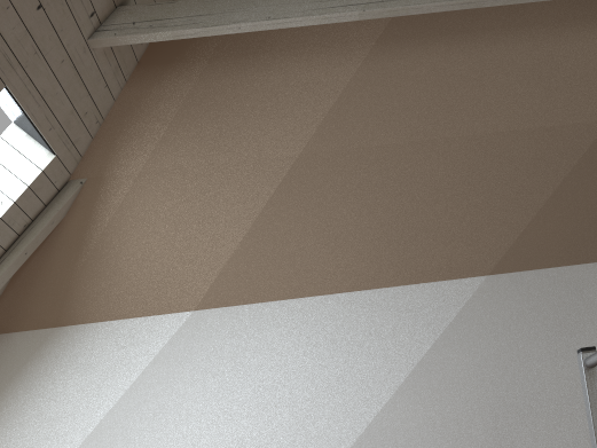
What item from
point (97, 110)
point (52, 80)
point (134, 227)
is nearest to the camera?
point (52, 80)

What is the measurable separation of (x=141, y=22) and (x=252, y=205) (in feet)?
2.43

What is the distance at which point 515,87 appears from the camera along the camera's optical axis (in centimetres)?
321

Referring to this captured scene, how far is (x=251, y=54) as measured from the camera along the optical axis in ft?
10.3

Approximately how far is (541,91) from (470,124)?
0.24m

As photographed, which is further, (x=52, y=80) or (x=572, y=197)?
(x=572, y=197)

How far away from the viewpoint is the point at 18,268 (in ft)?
10.9

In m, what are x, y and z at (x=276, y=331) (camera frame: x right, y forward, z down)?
(-0.07, 3.39, 0.36)

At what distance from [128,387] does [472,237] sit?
1.25 m

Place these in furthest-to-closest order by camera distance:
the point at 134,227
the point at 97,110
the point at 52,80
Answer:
the point at 134,227, the point at 97,110, the point at 52,80

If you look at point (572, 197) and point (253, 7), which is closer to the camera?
point (253, 7)

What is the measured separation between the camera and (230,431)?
10.8ft

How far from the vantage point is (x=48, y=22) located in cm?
257

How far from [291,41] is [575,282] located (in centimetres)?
125

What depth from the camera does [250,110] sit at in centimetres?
319

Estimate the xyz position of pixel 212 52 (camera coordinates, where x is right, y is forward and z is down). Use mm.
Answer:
(-253, 3125, -505)

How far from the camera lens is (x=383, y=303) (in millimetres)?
3409

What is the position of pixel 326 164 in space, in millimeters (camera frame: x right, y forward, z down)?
(89, 3264, -186)

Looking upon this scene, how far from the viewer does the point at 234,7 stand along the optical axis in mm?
2799

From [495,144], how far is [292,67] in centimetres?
69

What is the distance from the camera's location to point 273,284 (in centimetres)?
339

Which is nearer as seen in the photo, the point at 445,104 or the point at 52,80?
the point at 52,80

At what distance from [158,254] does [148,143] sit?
37 centimetres
